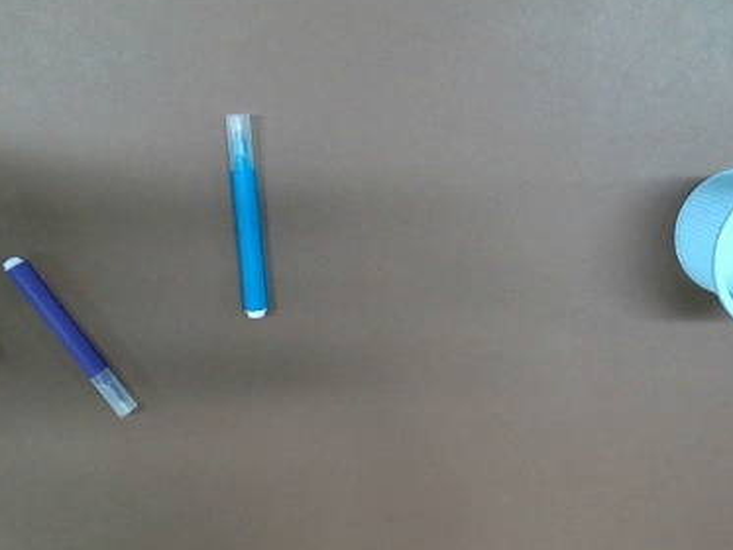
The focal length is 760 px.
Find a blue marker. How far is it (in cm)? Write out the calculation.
Location: (20, 272)
Opposite edges: (10, 258), (129, 411)
Size in pixels = √((129 - 10)² + (411 - 258)²) = 194 px
Physical size ≈ 13.2 cm
Distance from the camera = focal length · physical size / size in pixels = 760 · 13.2 / 194 = 51.7 cm
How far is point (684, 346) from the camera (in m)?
0.509
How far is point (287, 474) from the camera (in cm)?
56.4
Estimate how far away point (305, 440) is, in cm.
55.4
